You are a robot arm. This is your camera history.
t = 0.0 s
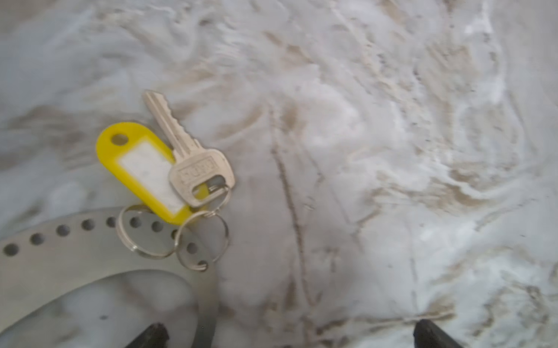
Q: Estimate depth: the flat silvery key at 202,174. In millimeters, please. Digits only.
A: 112
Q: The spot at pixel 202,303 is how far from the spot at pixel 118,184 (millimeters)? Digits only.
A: 57
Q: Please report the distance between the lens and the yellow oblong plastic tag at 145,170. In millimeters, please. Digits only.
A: 104
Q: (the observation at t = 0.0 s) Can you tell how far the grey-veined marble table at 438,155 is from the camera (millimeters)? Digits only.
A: 143
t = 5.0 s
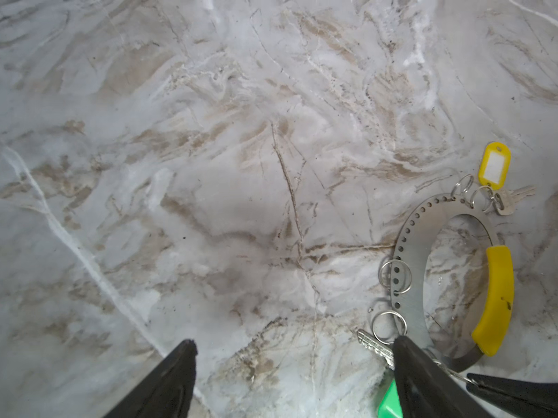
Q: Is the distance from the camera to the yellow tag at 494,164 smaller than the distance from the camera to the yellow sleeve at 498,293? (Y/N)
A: N
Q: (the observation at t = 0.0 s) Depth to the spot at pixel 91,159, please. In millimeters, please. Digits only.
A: 104
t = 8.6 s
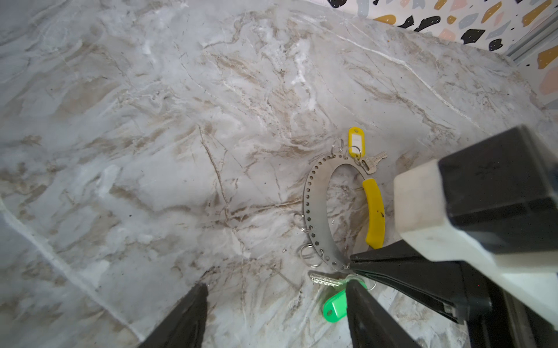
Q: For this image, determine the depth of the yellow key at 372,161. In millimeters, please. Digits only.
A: 265
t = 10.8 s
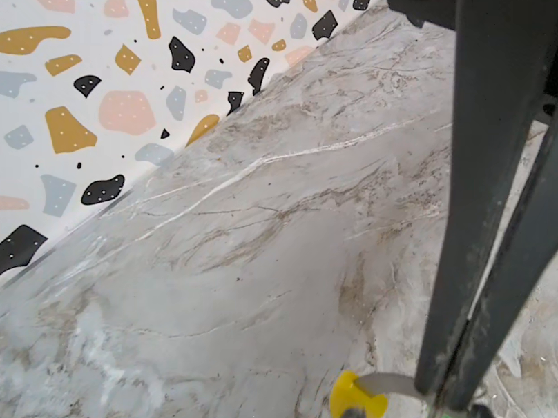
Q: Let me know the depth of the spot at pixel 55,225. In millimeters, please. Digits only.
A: 607
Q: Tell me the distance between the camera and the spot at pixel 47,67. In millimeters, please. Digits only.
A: 556
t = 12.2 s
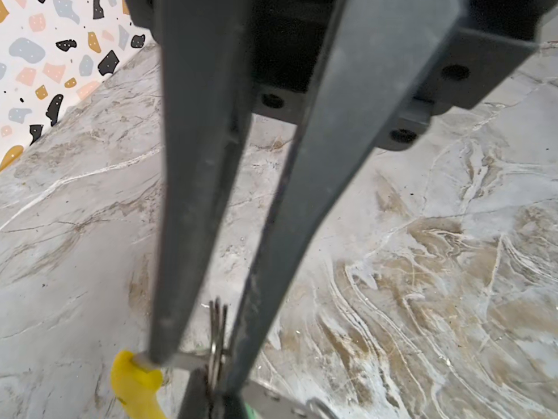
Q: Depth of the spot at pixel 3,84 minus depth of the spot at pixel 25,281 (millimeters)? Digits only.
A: 139
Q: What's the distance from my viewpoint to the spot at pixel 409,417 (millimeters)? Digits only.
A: 282
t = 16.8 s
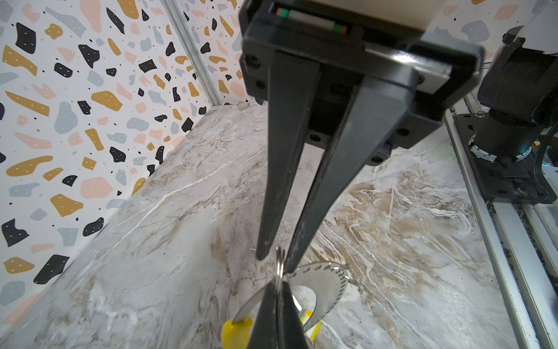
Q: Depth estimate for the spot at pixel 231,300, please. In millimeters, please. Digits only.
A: 286
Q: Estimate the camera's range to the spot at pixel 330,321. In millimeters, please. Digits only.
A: 240
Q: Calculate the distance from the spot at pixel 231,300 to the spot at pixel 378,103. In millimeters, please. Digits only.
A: 303
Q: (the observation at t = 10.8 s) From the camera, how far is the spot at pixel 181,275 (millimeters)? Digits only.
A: 467
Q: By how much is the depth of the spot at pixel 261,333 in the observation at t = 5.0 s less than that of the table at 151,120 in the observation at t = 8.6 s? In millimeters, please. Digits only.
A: 52
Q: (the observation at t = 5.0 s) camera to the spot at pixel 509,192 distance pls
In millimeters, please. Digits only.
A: 205
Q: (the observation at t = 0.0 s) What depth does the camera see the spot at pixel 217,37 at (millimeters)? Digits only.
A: 128
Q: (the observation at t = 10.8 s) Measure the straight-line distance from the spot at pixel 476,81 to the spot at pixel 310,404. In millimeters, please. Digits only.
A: 290
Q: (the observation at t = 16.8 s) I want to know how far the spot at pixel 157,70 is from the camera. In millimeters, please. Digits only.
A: 599
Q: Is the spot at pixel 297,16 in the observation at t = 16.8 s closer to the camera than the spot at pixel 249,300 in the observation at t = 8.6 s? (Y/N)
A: Y
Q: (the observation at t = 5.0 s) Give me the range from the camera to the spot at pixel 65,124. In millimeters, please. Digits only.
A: 178
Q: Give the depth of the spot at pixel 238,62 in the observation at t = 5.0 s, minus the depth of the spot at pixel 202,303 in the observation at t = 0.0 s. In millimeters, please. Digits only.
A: 106
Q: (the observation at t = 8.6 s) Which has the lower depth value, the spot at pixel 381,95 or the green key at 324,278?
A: green key at 324,278
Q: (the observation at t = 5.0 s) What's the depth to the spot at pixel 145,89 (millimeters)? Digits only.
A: 191
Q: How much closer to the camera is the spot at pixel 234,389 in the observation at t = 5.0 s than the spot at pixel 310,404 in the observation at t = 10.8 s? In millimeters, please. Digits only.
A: 182
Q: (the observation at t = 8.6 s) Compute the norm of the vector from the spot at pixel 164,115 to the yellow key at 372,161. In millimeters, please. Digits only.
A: 263
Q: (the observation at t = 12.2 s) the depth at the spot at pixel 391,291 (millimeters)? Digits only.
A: 342
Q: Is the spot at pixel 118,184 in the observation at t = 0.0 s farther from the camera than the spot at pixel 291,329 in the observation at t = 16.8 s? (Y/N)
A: Y
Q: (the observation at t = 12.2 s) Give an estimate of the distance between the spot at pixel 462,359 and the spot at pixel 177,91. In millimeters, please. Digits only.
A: 301
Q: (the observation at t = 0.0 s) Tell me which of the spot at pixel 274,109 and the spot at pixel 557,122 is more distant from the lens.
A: spot at pixel 557,122
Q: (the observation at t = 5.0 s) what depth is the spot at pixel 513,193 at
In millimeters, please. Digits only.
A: 204
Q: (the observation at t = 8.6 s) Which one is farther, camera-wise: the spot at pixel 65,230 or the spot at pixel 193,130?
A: spot at pixel 193,130
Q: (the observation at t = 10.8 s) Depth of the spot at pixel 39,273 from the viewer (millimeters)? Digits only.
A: 543
